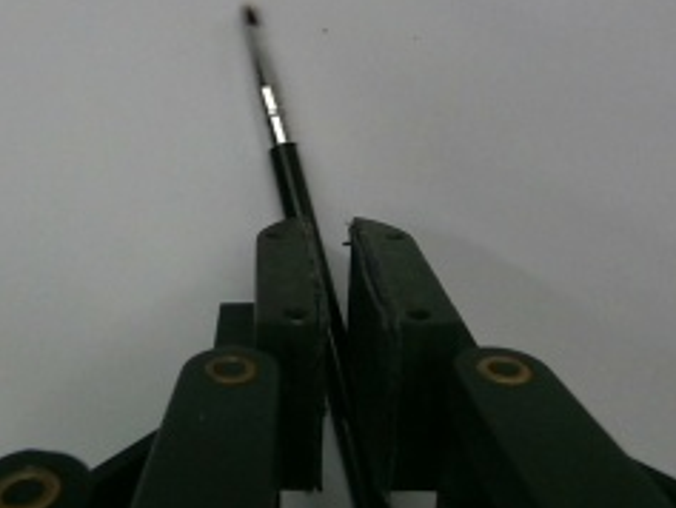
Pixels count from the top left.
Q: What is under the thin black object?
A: a plain light grey surface
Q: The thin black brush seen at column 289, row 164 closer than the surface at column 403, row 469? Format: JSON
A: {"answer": false}
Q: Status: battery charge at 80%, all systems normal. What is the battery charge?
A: The battery charge is 80%.
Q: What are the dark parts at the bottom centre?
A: gripper jaws
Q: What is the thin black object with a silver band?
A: a thin paintbrush
